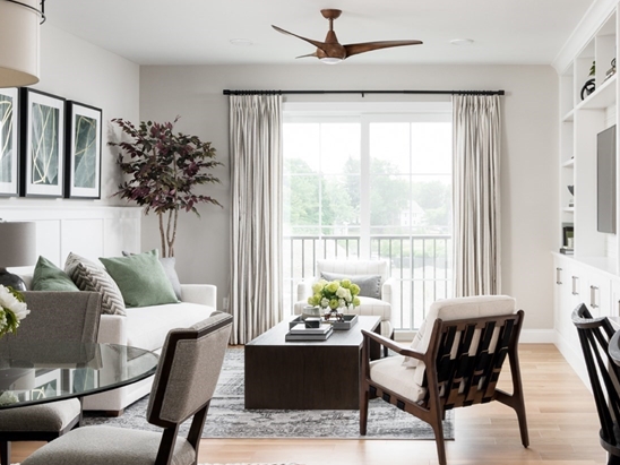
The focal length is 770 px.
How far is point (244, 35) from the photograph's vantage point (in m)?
6.21

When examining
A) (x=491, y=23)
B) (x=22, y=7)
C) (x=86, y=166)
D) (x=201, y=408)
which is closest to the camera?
(x=22, y=7)

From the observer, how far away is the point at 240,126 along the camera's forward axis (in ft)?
24.3

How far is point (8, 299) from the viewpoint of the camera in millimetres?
2708

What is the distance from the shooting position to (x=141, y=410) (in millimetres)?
4948

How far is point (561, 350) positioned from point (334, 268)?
2.16 m

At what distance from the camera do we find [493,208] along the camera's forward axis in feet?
23.2

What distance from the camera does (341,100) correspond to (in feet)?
24.2

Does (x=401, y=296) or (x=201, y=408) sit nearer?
(x=201, y=408)

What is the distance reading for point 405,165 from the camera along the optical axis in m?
7.43

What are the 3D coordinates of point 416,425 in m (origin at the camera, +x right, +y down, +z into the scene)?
(0.62, 1.12, 4.44)

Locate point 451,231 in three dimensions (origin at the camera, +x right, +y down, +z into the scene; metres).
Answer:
(1.39, -0.01, 7.41)

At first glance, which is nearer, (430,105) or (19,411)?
(19,411)

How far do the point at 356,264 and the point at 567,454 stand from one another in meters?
3.40

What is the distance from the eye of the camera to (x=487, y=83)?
7148 mm

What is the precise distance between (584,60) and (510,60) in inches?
34.7

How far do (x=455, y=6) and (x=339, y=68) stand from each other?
7.52ft

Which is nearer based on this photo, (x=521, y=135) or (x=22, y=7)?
(x=22, y=7)

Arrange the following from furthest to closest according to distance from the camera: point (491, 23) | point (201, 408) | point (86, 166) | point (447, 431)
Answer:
point (86, 166)
point (491, 23)
point (447, 431)
point (201, 408)

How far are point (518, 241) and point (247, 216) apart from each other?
8.51ft

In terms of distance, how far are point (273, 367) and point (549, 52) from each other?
3711 millimetres

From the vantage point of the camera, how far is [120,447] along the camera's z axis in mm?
2578

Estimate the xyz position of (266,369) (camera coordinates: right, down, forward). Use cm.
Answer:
(-26, 85, 485)
